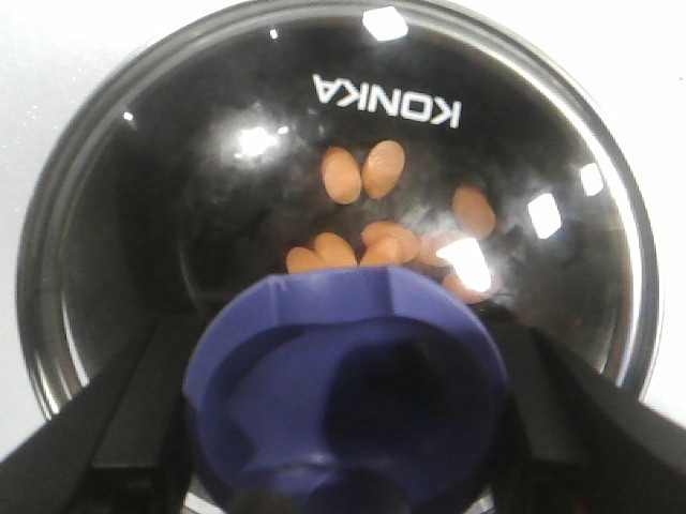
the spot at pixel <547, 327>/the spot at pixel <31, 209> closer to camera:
The spot at pixel <31, 209>
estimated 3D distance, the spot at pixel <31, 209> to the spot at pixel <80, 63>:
4 in
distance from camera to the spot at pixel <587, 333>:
9 in
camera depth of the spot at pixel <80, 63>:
9 in
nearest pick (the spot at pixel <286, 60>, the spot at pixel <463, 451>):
The spot at pixel <463, 451>
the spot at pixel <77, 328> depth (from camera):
9 in
